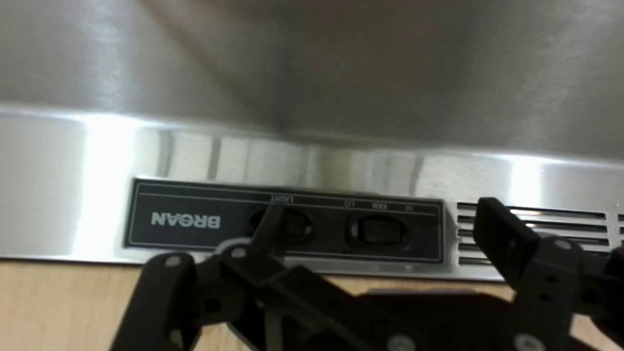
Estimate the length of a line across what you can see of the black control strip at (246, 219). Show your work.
True size ≈ 14.4 cm
Endpoints: (128, 212), (442, 232)
Apparent size = sqrt((442 - 128)^2 + (232 - 212)^2) = 315 px
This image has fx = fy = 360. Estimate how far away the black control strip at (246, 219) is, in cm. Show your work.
Depth = focal length * true size / apparent size = 360 * 14.4 / 315 = 16.5 cm
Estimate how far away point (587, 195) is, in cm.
18.3
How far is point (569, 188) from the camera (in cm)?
18.3
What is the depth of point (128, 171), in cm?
15.9
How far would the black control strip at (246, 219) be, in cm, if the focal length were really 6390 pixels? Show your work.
Depth = focal length * true size / apparent size = 6390 * 14.4 / 315 = 292.1 cm
